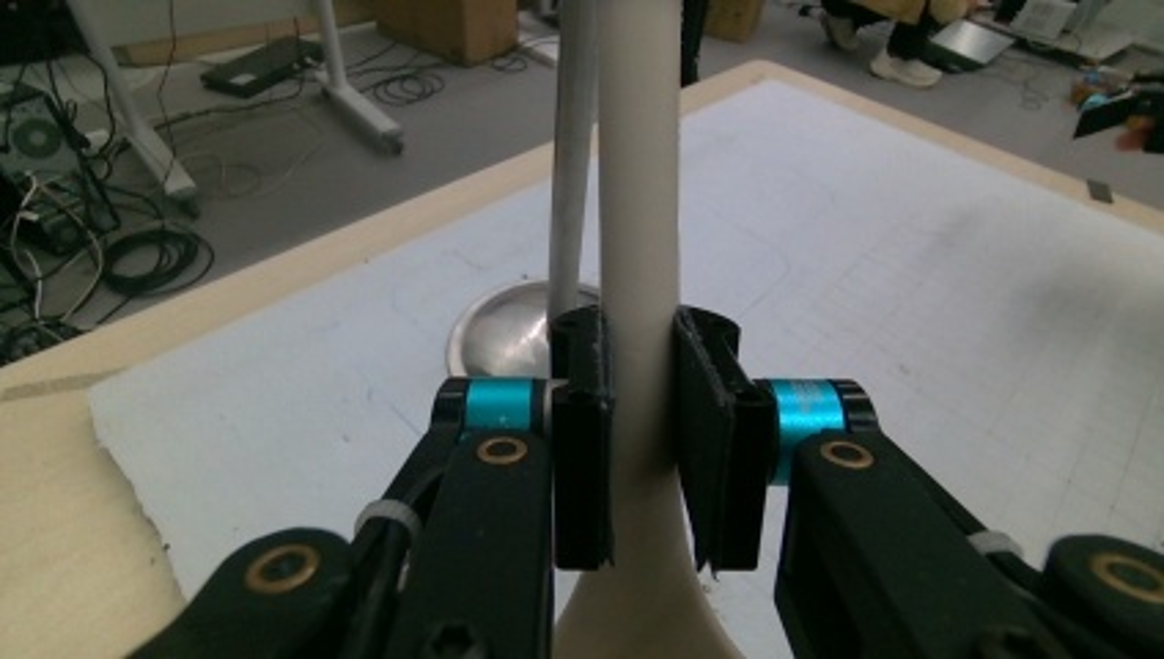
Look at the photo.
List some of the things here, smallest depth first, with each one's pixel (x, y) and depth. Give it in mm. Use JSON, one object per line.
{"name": "metal rod", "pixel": [575, 100], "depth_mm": 278}
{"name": "metal bowl", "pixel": [503, 333], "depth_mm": 406}
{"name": "black cable", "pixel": [177, 248], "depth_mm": 1416}
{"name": "cardboard box", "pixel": [157, 56], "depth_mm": 2045}
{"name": "black cable", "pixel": [413, 81], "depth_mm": 2154}
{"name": "black cable", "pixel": [514, 61], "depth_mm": 2345}
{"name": "white shoe", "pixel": [896, 70], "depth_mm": 2571}
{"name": "white shoe", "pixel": [841, 31], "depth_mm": 2713}

